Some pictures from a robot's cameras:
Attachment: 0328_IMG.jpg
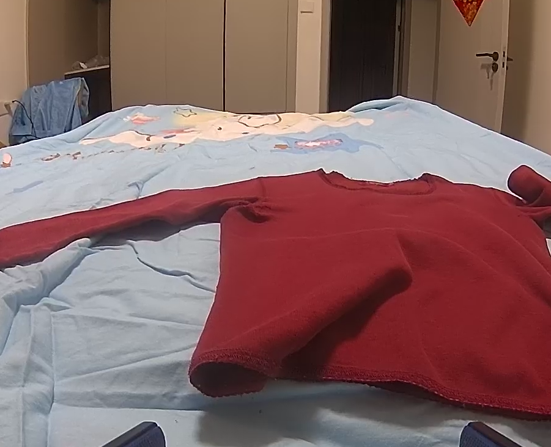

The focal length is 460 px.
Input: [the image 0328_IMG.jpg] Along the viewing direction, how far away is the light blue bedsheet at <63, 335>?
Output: 1 ft
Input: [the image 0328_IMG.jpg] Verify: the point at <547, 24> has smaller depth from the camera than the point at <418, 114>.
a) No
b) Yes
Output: a)
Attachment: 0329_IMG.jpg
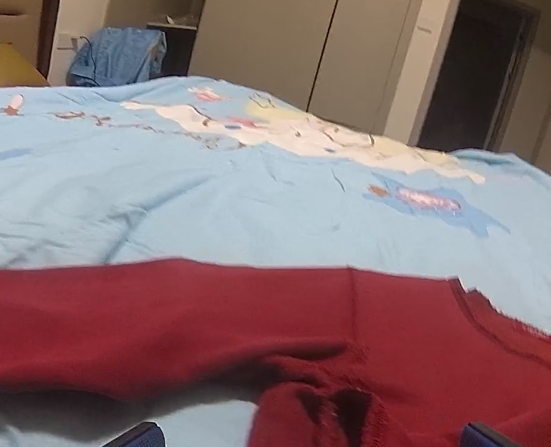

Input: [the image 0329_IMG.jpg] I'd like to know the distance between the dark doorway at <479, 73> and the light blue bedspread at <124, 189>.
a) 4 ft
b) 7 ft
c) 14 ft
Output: c)
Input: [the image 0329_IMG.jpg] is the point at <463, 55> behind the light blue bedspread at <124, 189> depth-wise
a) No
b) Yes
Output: b)
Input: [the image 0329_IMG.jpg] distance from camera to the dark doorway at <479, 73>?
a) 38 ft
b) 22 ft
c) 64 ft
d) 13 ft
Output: d)
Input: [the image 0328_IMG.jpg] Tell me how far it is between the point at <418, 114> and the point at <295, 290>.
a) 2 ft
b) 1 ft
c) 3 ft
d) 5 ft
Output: d)
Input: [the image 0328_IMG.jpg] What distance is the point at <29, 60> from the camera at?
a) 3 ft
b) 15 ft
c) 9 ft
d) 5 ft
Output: c)
